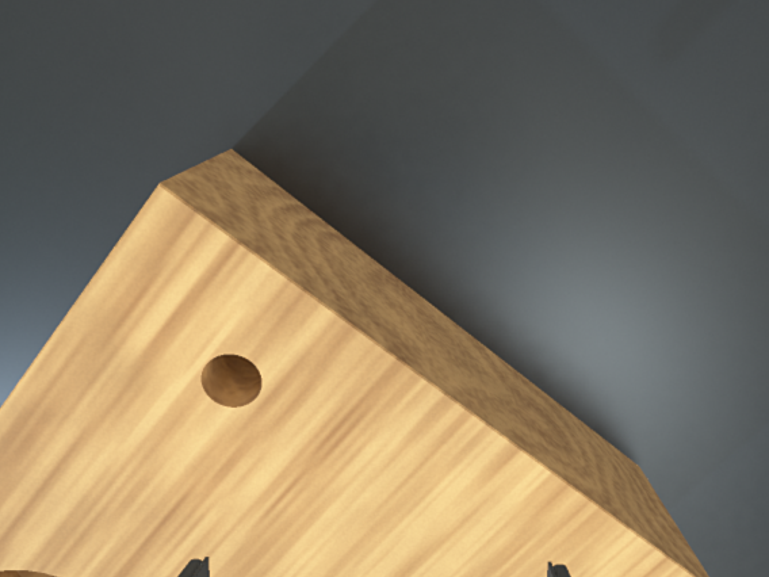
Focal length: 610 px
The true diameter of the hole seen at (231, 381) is 16 mm.
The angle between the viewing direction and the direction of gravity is 19 degrees.
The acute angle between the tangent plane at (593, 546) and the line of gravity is 90 degrees.
